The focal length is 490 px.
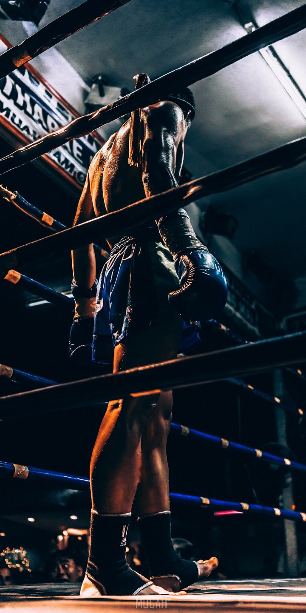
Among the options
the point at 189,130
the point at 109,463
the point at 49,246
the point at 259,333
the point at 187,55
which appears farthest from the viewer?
the point at 259,333

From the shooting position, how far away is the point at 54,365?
3336mm

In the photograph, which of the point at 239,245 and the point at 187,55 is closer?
the point at 187,55

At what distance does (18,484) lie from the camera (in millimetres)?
2762

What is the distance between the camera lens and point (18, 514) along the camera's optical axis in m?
2.68

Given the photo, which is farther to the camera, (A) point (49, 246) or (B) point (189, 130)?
(B) point (189, 130)

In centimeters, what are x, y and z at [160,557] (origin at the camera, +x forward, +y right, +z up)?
(121, 2, -63)

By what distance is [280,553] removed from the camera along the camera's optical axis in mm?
4074

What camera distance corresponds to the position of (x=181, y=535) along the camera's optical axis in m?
3.65

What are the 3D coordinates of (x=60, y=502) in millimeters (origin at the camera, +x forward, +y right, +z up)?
(2818, -533, -1134)

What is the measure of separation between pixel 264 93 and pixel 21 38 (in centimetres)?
160

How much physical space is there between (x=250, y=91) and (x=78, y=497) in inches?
111

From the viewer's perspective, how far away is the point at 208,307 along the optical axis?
2.91 ft

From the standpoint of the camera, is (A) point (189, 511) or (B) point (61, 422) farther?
(A) point (189, 511)

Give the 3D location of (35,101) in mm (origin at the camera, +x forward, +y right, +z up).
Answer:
(2580, -623, 1087)

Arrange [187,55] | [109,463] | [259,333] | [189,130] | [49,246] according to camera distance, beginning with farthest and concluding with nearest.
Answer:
1. [259,333]
2. [189,130]
3. [187,55]
4. [109,463]
5. [49,246]

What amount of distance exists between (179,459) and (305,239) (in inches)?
95.1

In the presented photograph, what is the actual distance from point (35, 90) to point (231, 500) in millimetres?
3442

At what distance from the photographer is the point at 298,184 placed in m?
4.06

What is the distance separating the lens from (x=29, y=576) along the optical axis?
238 centimetres

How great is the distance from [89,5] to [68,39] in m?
2.44

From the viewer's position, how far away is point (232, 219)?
4.17 m

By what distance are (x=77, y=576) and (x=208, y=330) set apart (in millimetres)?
2102
